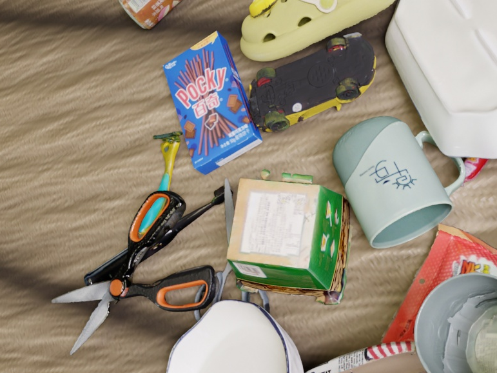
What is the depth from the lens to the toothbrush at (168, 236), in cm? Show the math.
Edges: (86, 284), (224, 195)
Physical span parallel to the image plane ≈ 19.4 cm
Span in the image = √((224 - 86)² + (284 - 195)²) = 164 px
Focal length ≈ 590 px
Distance from the camera = focal length × physical span / span in the image = 590 × 19.4 / 164 = 69.8 cm
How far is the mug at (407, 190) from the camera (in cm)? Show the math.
Edges: (372, 117), (428, 231)
Physical span parallel to the image plane ≈ 12.1 cm
Span in the image = √((428 - 372)² + (231 - 117)²) = 127 px
Distance from the camera = focal length × physical span / span in the image = 590 × 12.1 / 127 = 56.2 cm
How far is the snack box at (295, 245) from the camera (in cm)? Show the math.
Edges: (288, 173), (288, 294)
Physical span parallel to the image plane ≈ 11.8 cm
Span in the image = 294 - 173 = 121 px
Distance from the camera = focal length × physical span / span in the image = 590 × 11.8 / 121 = 57.5 cm
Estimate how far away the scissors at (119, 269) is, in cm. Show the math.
Edges: (221, 187), (71, 353)
Physical span parallel to the image plane ≈ 25.8 cm
Span in the image = √((221 - 71)² + (353 - 187)²) = 224 px
Distance from the camera = focal length × physical span / span in the image = 590 × 25.8 / 224 = 68.0 cm
